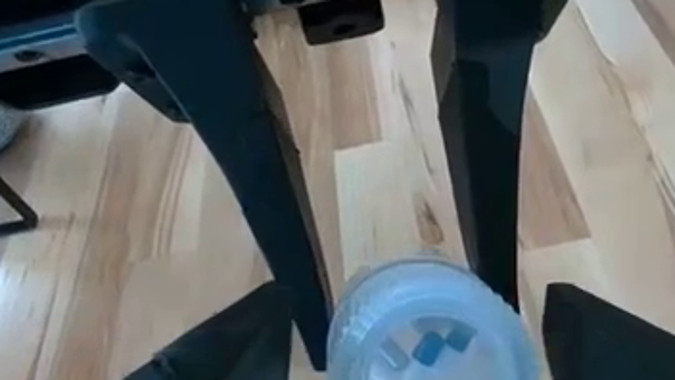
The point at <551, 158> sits 355 millimeters from the camera.
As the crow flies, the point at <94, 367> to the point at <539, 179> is 265 millimeters.
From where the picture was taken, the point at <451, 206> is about 350 millimeters away.
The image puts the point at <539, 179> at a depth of 347 millimeters.
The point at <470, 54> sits 112 millimeters from the camera.
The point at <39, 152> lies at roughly 477 millimeters from the camera.
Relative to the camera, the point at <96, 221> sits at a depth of 413 millimeters.
